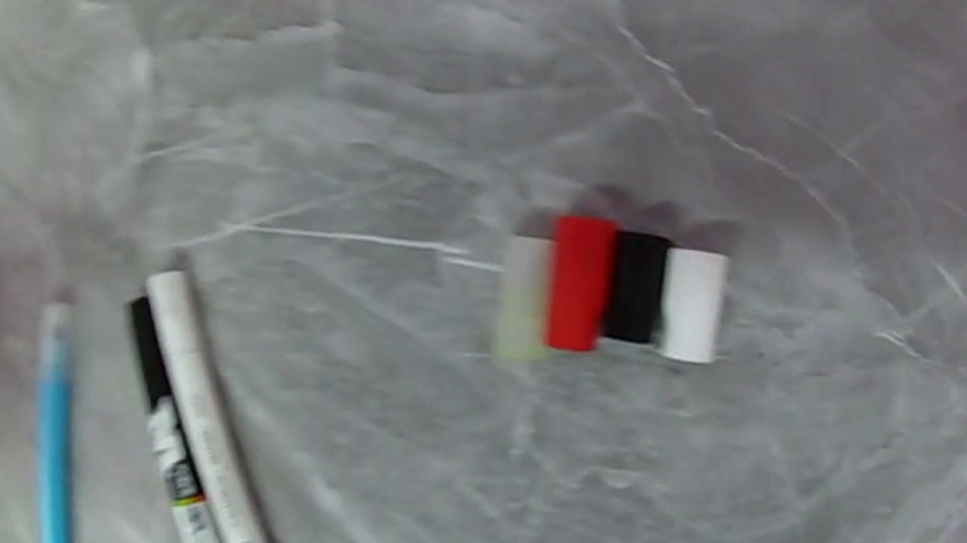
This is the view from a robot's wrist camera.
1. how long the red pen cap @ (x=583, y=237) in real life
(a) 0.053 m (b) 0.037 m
b
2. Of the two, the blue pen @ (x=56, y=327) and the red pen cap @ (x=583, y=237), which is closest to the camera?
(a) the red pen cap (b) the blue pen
a
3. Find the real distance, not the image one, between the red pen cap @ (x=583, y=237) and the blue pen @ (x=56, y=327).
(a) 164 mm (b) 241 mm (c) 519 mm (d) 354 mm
b
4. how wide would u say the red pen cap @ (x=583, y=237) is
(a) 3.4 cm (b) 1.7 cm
b
